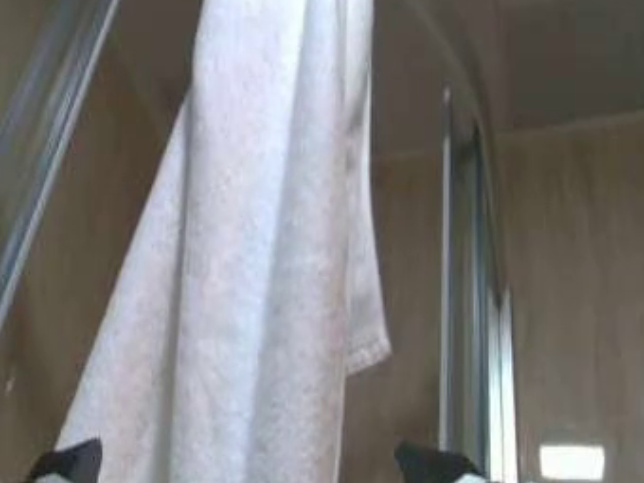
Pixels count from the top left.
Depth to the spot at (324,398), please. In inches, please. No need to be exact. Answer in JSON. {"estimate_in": 17}
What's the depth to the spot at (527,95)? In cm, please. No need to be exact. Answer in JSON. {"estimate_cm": 151}
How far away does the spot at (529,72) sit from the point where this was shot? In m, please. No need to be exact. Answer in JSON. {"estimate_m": 1.47}
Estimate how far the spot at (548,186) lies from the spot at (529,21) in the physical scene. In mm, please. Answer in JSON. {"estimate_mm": 281}
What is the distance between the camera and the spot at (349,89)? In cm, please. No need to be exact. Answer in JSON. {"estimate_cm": 68}
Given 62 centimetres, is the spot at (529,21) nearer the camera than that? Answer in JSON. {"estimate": false}
